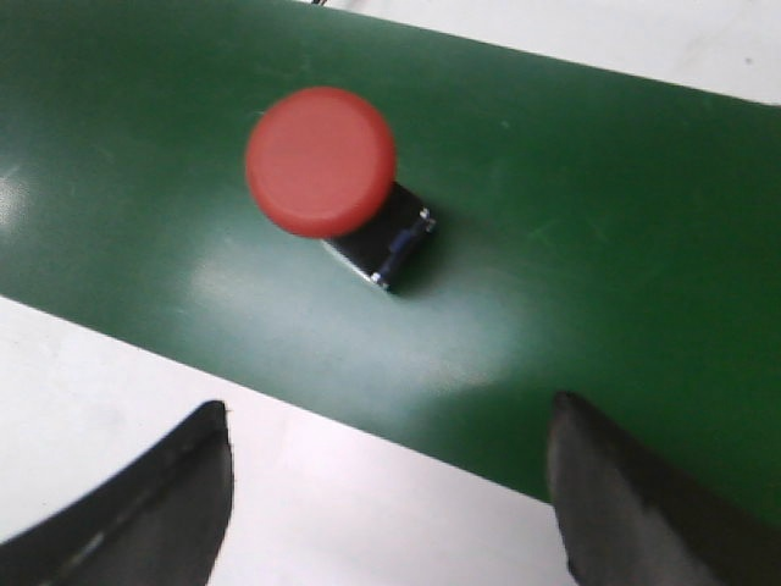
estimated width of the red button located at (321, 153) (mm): 34
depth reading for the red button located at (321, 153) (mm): 136
